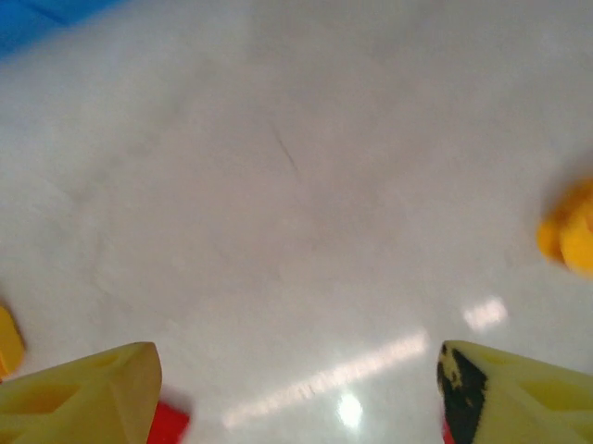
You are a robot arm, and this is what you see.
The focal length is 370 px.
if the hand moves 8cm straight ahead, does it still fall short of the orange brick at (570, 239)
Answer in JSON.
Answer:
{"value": true}
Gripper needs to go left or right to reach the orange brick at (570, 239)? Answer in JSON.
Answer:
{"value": "right"}
